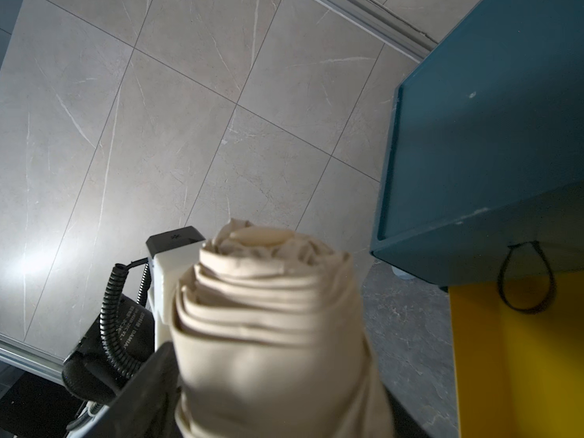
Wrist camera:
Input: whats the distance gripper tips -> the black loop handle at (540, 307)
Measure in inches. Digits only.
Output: 5.9
